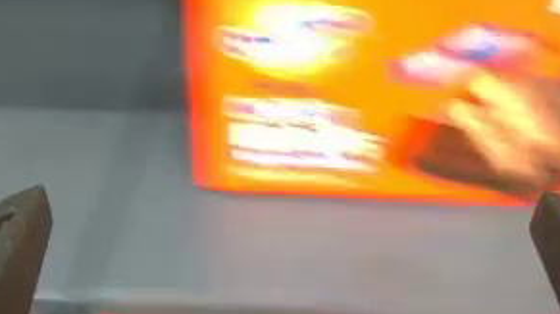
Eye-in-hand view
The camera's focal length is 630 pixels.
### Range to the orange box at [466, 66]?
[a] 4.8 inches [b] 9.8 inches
[b] 9.8 inches

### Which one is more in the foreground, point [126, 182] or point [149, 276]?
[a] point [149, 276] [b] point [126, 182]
[a] point [149, 276]

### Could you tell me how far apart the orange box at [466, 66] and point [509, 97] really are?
0.9 inches

